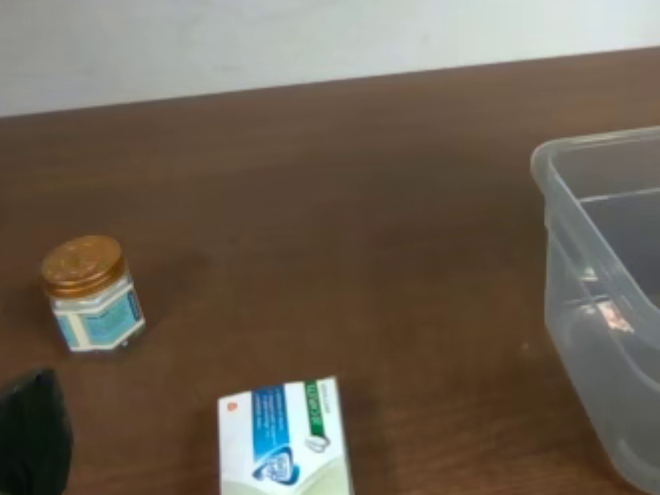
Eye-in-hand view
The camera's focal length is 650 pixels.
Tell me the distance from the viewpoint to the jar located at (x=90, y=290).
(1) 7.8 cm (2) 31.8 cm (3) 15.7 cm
2
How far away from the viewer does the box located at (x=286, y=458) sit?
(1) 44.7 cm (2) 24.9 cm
2
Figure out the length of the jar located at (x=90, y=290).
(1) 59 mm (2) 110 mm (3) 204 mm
1
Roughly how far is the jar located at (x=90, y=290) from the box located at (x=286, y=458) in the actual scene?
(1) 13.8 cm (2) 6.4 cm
1
